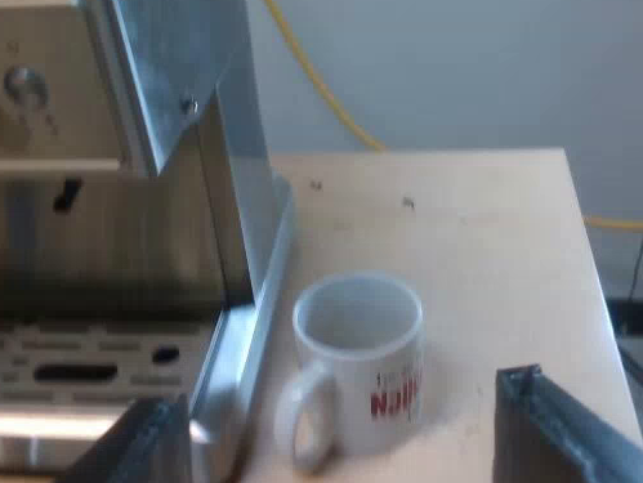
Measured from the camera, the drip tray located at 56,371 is 20.6 inches away.
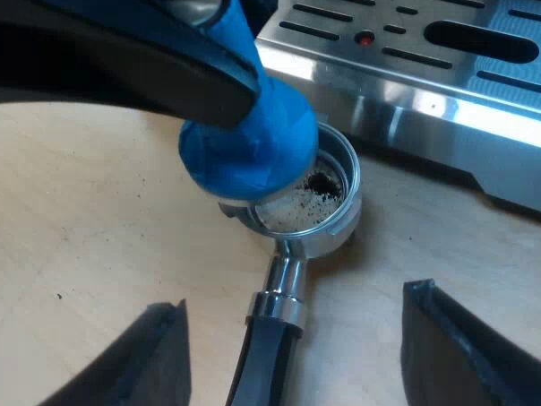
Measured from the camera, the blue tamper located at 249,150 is 7.1 inches away.
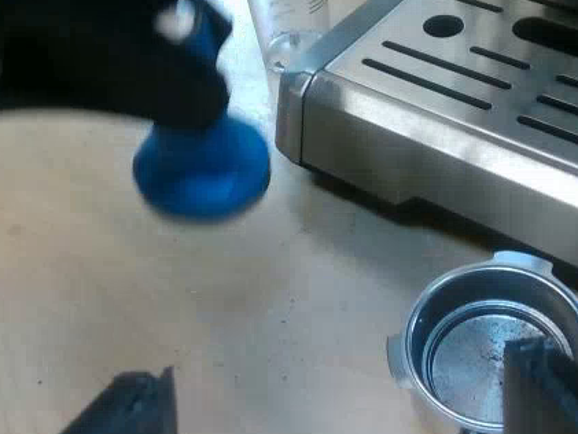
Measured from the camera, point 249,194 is 11.6 inches away.
